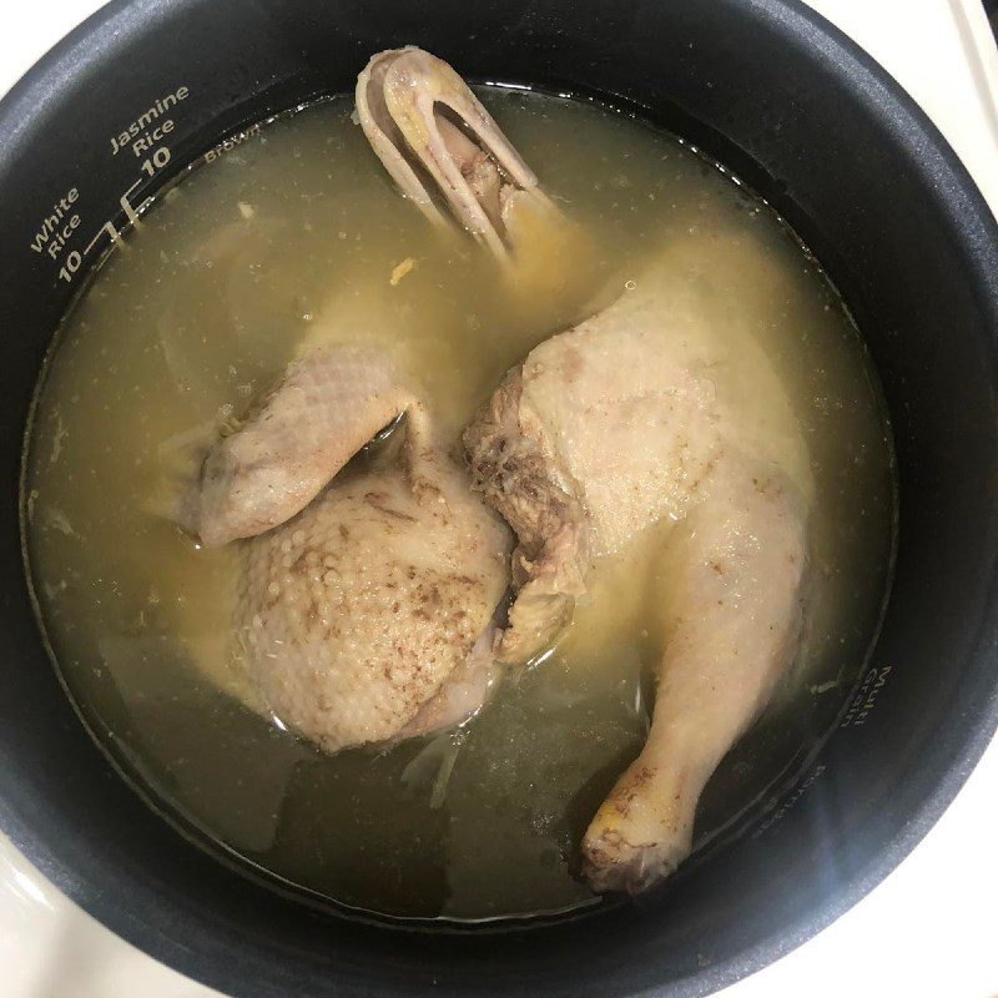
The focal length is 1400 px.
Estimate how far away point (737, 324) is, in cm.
38.7
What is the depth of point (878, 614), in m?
0.396
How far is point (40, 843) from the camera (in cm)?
32.9
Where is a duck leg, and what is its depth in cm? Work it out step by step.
Pixel: (706, 669)
Edges: (624, 890), (777, 474)
Span in pixels = √((777 − 624)² + (890 − 474)²) = 443 px
True span ≈ 11.5 cm
Depth = focal length × true span / span in pixels = 1400 × 11.5 / 443 = 36.3 cm
